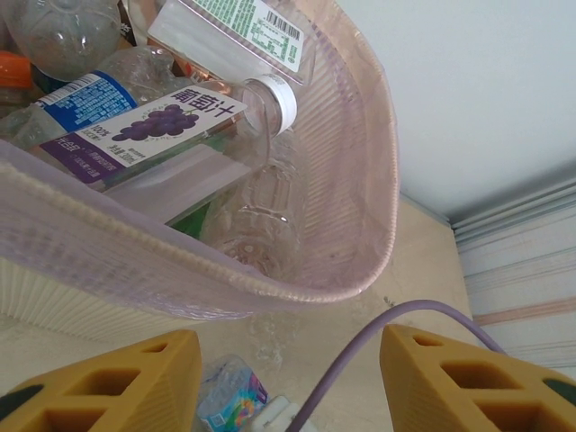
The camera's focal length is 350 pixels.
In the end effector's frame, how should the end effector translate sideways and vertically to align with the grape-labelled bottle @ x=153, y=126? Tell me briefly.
Move 70 millimeters left and 33 millimeters up.

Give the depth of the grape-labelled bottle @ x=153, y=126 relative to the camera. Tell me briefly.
The scene depth at the grape-labelled bottle @ x=153, y=126 is 181 millimeters.

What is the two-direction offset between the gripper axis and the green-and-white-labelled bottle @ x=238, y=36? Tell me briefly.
Move the gripper 32 millimeters left and 76 millimeters up.

